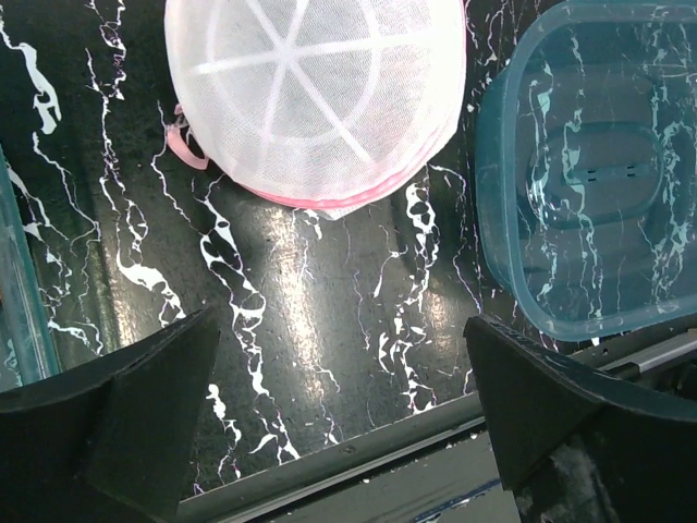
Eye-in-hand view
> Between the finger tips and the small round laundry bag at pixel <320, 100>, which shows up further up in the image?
the small round laundry bag at pixel <320, 100>
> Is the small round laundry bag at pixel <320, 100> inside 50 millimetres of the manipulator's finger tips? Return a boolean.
false
